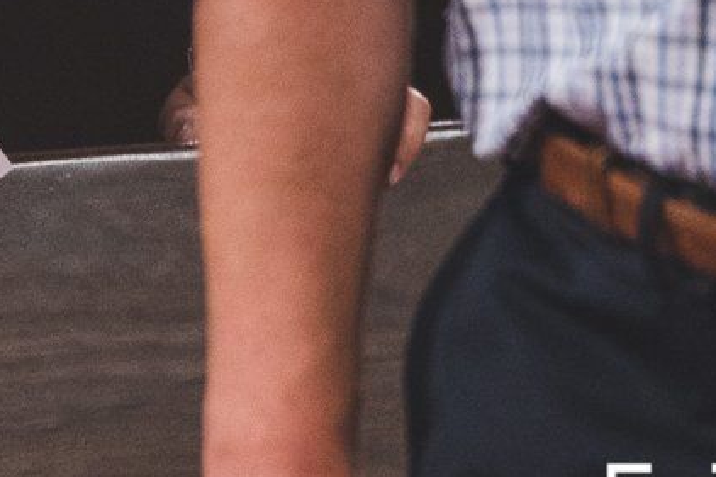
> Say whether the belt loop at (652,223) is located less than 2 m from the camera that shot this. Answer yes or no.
yes
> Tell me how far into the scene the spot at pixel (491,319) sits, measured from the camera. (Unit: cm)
99.1 cm
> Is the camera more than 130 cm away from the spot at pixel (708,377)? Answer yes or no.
no
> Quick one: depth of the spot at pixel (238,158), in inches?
41.5 in
